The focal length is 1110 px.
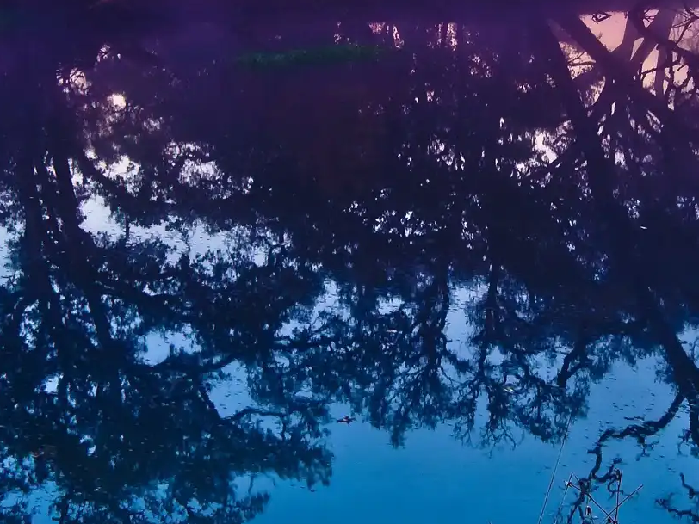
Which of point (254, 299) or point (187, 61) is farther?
point (187, 61)

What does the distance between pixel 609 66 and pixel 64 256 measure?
17359mm

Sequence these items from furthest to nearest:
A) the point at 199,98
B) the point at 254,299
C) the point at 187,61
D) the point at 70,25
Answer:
the point at 70,25
the point at 187,61
the point at 199,98
the point at 254,299

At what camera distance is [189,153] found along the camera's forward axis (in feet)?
58.5

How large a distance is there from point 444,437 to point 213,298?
3.93m

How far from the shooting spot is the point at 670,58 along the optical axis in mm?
28182

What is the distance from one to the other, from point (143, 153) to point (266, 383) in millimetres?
9688

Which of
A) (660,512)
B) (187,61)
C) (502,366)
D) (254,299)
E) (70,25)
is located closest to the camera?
(660,512)

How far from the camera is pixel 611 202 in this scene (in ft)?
46.6

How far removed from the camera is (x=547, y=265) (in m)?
11.8

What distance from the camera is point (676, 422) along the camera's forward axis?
7.77m

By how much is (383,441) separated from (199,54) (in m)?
23.6

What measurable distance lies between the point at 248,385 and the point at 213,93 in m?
15.4

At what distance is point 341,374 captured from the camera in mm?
9250

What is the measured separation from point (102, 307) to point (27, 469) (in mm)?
3392

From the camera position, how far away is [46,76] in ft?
87.1

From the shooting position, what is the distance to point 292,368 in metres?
9.40

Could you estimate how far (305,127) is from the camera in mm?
19625

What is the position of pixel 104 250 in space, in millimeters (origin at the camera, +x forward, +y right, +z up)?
(12964, -2727, 146)

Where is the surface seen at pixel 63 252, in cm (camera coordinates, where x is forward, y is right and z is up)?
(1297, -318, 13)

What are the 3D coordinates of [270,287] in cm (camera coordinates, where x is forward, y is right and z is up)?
(1140, -77, -25)

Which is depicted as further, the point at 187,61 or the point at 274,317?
the point at 187,61

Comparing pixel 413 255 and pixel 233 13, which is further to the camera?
pixel 233 13
